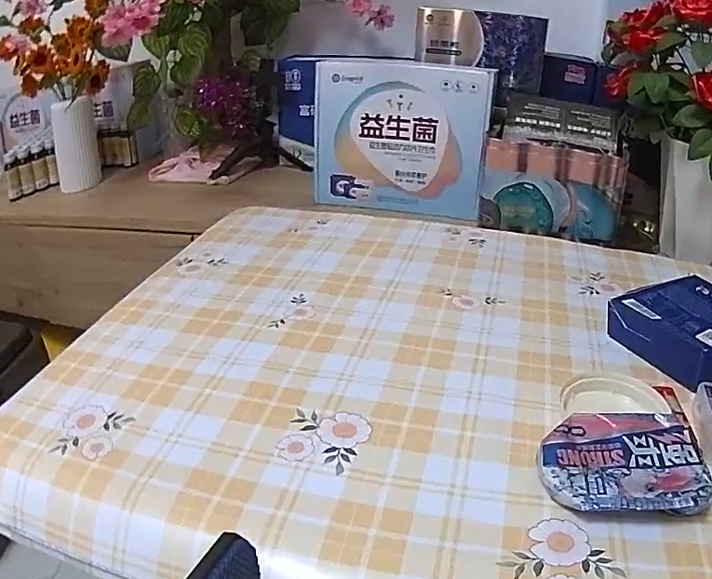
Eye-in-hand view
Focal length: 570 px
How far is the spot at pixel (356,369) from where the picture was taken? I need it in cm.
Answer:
Around 47.9 centimetres.
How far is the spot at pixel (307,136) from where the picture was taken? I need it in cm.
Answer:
Around 110.9 centimetres.
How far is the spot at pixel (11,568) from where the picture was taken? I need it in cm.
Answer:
Around 81.2 centimetres.
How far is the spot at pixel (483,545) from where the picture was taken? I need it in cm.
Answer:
Around 31.0 centimetres.
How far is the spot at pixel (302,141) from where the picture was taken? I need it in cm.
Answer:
Around 111.6 centimetres.
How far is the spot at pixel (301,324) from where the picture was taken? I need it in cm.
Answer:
Around 54.7 centimetres.
